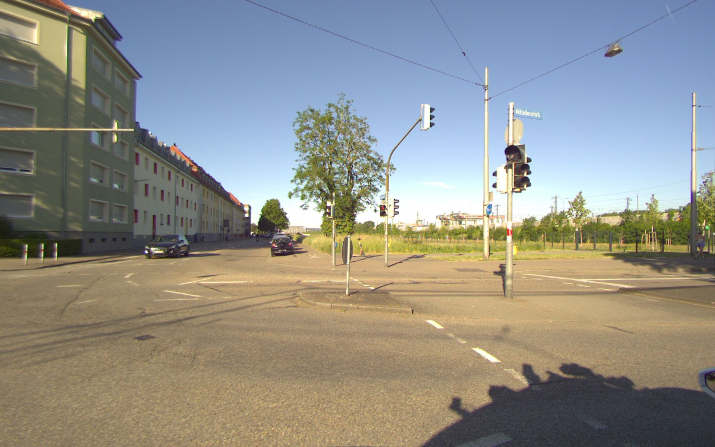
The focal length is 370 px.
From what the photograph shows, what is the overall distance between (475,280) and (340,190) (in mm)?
27296

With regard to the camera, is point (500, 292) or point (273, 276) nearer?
point (500, 292)

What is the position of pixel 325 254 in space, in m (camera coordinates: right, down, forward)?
(-2.50, 1.91, 26.19)

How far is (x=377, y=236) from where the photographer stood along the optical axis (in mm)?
33153

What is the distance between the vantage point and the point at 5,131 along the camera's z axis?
79.8ft

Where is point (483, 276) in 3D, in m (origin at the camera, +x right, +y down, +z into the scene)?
(4.23, 1.64, 12.54)

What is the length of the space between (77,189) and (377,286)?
1137 inches

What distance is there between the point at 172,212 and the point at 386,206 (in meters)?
43.7

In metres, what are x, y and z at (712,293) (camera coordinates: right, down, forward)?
(8.10, 1.49, 8.42)

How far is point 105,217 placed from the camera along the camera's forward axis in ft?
102

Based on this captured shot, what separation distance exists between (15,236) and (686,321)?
101 ft

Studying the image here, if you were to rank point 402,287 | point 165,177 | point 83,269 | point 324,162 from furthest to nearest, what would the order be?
point 165,177 > point 324,162 > point 83,269 > point 402,287

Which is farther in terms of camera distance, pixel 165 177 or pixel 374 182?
pixel 165 177

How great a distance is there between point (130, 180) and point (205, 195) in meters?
35.3

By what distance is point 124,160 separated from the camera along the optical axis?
3460cm

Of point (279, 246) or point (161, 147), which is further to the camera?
point (161, 147)

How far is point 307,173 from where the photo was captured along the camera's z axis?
37437mm

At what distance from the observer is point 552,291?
8.80m

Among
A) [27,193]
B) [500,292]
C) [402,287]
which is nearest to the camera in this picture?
[500,292]

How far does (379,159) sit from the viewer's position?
4087 centimetres

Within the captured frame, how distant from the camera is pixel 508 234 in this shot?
27.0 ft

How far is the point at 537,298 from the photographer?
25.5 ft

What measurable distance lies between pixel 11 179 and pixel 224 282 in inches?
1017
